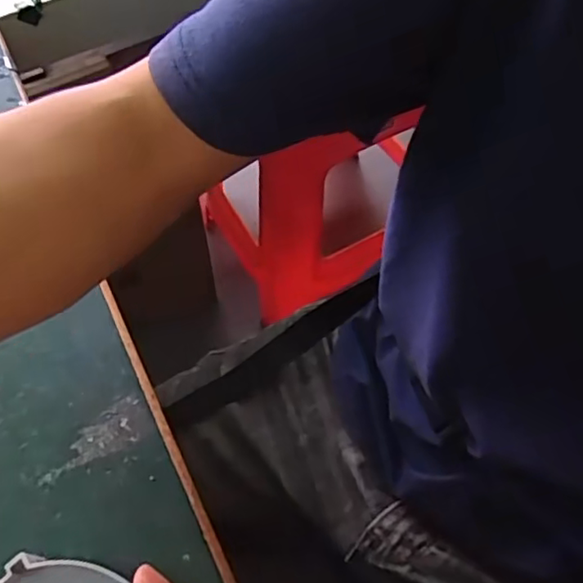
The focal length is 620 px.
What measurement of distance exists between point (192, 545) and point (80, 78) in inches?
25.61

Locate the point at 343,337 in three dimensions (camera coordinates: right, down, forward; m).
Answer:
(0.041, 0.036, 0.532)

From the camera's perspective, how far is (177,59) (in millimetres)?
240

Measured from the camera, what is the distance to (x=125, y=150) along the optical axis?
243mm

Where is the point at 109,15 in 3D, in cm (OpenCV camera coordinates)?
(-16.2, -24.4, 51.2)

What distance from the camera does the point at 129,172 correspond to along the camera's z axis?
241 mm

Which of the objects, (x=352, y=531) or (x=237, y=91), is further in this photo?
(x=352, y=531)

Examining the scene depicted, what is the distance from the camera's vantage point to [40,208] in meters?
0.21

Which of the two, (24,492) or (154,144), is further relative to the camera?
(24,492)

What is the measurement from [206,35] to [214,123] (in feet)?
0.12

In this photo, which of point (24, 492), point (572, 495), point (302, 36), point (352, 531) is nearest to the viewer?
point (302, 36)

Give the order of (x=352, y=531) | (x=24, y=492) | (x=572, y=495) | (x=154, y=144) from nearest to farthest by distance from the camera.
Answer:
(x=154, y=144)
(x=24, y=492)
(x=572, y=495)
(x=352, y=531)

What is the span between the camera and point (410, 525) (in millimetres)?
479

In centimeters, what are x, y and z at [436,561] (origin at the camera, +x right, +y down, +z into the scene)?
(9.7, 18.2, 46.7)

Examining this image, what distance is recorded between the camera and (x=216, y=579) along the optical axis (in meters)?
0.28

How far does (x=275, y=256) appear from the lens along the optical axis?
3.361ft

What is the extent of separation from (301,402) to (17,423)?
0.27m

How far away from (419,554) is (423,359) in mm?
162

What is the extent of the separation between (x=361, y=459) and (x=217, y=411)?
0.13m

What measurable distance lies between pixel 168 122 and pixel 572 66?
0.501ft

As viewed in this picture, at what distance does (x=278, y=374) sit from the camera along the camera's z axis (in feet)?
1.74

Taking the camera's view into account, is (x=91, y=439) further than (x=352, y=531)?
No

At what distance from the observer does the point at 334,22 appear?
0.22 meters
